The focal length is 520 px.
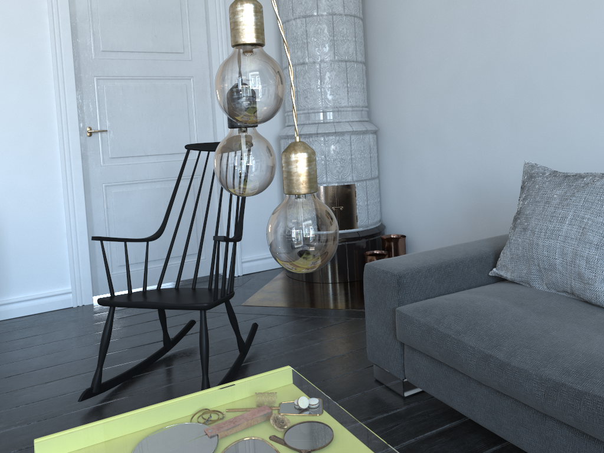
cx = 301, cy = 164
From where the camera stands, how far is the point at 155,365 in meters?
2.37

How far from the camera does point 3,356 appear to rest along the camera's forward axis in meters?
2.59

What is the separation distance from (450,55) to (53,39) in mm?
2470

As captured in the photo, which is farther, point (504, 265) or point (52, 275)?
point (52, 275)

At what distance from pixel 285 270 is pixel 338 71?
154 centimetres

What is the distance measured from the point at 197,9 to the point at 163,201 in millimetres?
1414

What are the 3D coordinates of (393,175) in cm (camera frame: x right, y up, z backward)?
(66, -8, -373)

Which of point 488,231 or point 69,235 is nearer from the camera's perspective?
point 488,231

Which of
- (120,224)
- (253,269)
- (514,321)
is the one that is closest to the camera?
(514,321)

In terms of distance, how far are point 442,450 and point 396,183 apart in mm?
2242

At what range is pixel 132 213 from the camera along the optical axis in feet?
11.8

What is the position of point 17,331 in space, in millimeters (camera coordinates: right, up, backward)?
(-1613, -948, -2944)

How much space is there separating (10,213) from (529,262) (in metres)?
2.92

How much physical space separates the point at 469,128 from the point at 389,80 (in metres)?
0.82

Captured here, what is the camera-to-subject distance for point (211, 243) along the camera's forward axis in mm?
3855

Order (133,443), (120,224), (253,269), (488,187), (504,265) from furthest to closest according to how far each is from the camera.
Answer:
(133,443)
(253,269)
(120,224)
(488,187)
(504,265)

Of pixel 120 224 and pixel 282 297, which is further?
pixel 120 224

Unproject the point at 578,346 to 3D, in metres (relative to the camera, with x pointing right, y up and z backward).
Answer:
(0.76, -0.50, -1.43)

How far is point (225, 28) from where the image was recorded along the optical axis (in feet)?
12.5

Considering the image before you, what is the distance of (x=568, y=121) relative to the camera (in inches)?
98.7

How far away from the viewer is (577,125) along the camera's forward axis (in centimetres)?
247

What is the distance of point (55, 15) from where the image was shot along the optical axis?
327cm

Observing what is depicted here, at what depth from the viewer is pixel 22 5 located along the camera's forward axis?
321cm
